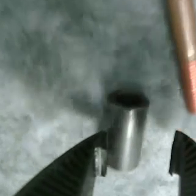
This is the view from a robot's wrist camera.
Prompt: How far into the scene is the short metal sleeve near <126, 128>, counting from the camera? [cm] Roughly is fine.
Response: 11 cm

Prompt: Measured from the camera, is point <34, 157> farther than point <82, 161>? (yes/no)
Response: Yes

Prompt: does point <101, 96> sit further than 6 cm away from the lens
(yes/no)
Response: Yes

